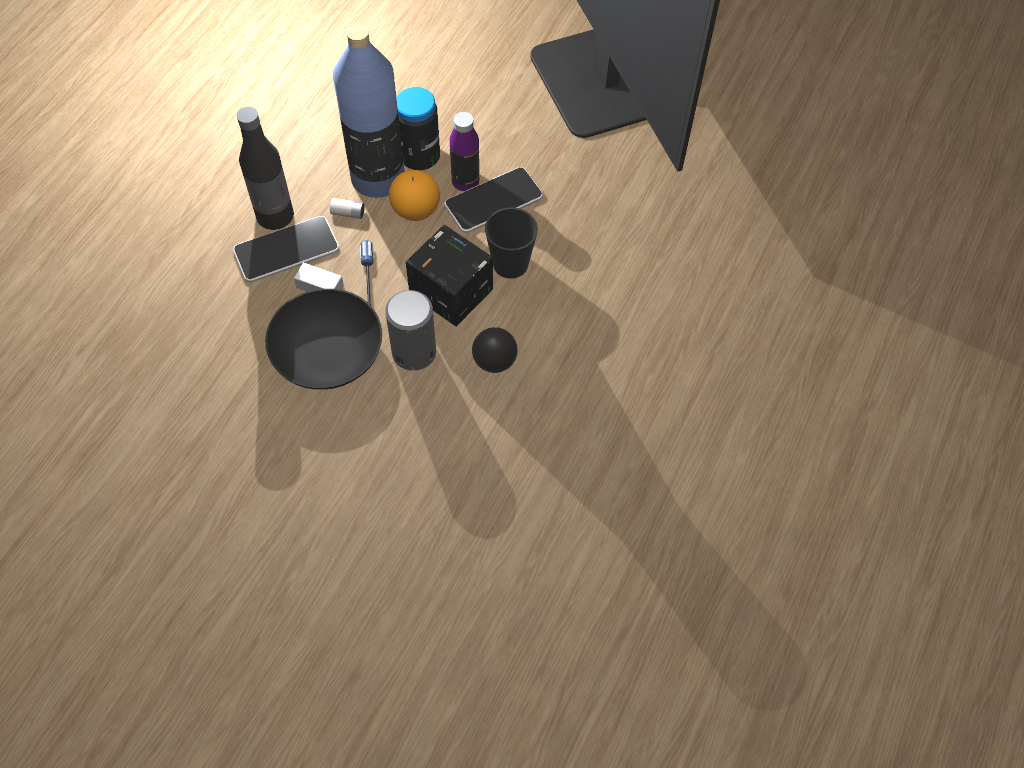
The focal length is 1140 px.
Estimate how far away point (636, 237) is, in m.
1.80
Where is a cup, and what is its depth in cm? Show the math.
Position in the image: (511, 235)
Opposite edges: (506, 208), (521, 275)
Apparent size = √((521 - 506)² + (275 - 208)²) = 69 px
Real size ≈ 10.3 cm
Depth = focal length × real size / apparent size = 1140 × 10.3 / 69 = 170.2 cm
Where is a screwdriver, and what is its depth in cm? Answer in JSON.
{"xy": [367, 261], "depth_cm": 174.8}
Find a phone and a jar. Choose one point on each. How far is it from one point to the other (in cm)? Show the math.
Phone: at (493, 198), depth ≈ 182.1 cm
Jar: at (418, 128), depth ≈ 176.2 cm
Gap in the image plane ≈ 15.2 cm
Depth gap = 182.1 - 176.2 = 5.9 cm
Total distance = √(gap in the image plane² + depth gap²) = √(15.2² + 5.9²) = 16.3 cm
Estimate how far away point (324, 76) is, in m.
1.95
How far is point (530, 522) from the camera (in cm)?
156.2
